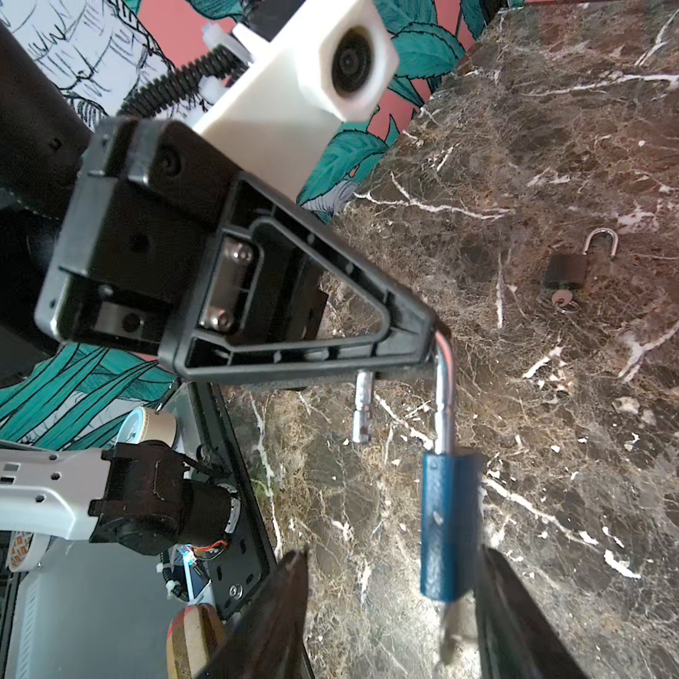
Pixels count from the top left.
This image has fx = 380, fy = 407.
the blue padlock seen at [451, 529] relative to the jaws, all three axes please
I'd say 18 millimetres right, 4 millimetres up and 8 millimetres forward.
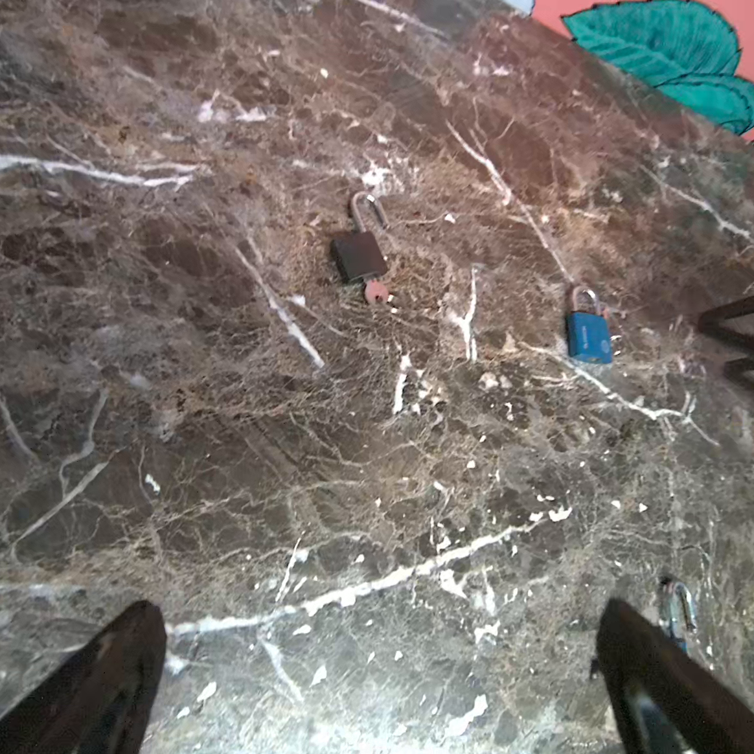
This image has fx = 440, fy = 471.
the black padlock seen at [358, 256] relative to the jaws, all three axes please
I'd say 10 millimetres left, 25 millimetres up and 226 millimetres forward.
